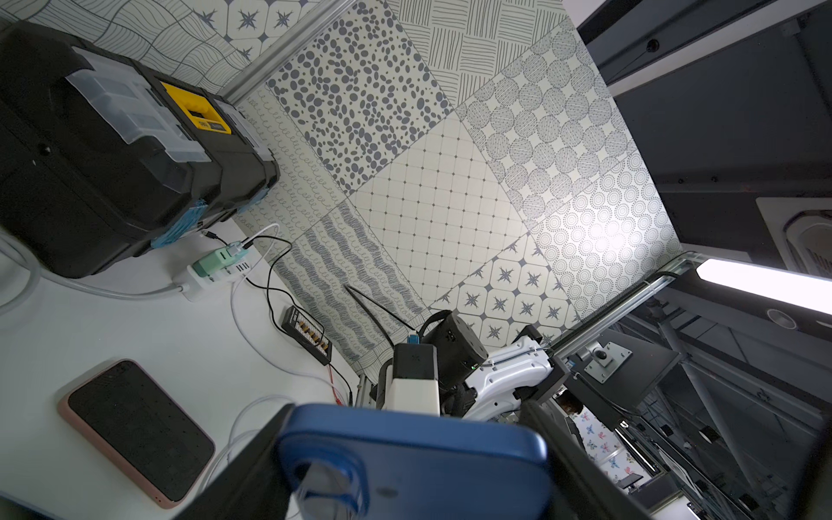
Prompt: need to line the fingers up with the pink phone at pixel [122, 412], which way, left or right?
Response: Left

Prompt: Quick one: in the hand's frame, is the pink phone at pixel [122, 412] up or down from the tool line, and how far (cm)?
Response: Down 17.0cm

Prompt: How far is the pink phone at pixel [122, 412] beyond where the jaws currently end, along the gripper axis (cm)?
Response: 12.5cm

